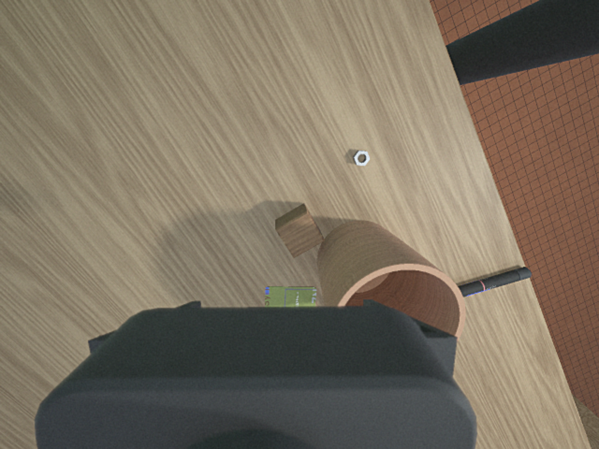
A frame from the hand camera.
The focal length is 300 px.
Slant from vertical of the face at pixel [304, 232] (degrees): 90°
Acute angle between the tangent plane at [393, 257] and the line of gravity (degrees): 1°
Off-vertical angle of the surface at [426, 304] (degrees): 2°
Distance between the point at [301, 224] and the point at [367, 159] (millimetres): 86 millimetres
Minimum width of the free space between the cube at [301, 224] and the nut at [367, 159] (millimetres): 60 millimetres
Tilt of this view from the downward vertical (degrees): 18°
